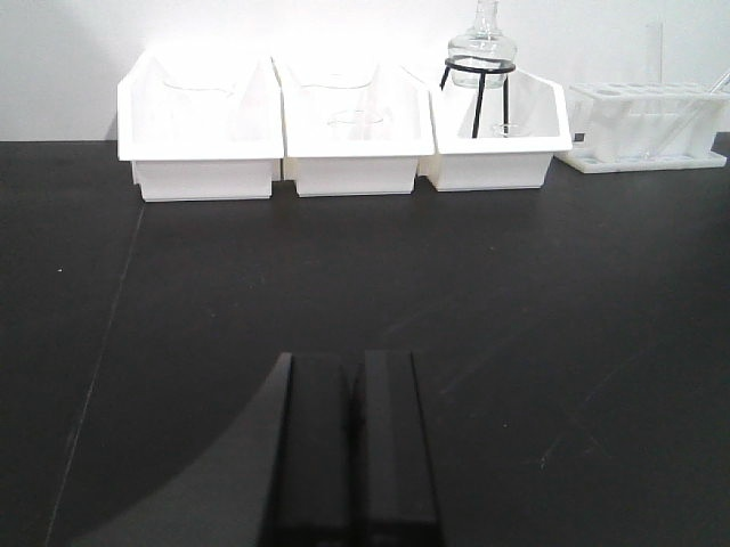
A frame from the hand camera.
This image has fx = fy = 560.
How far is the spot at pixel (161, 152) from where the picture was taken? Roughly is fine. -> The camera is 54 cm from the spot at pixel (161, 152).
Could you estimate how far the spot at pixel (524, 260) is from the camera? Roughly is fine. -> Estimated at 51 cm.
quick q: the spot at pixel (284, 336) under 20 cm from the cam? Return a boolean. -> false
Does the spot at pixel (180, 441) lie farther from the camera than the spot at pixel (689, 26)? Return a boolean. -> false
